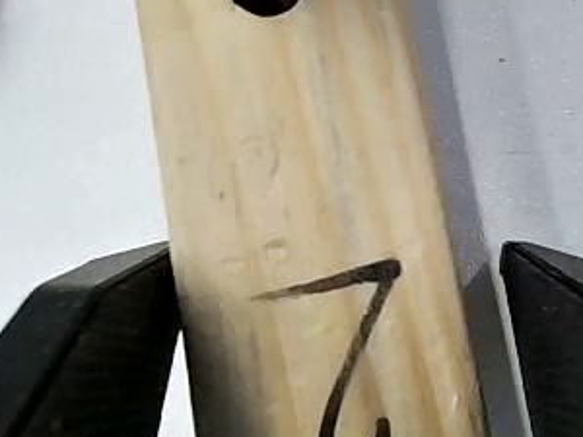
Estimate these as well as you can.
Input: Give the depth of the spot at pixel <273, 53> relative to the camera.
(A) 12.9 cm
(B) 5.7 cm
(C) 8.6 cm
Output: C
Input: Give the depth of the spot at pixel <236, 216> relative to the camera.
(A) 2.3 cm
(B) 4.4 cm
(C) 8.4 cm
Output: C
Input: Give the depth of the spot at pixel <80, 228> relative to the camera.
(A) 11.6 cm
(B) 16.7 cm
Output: A
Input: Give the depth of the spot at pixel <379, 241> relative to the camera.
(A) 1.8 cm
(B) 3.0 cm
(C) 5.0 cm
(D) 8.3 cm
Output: D
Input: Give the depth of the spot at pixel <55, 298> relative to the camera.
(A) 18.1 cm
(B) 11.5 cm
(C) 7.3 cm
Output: C
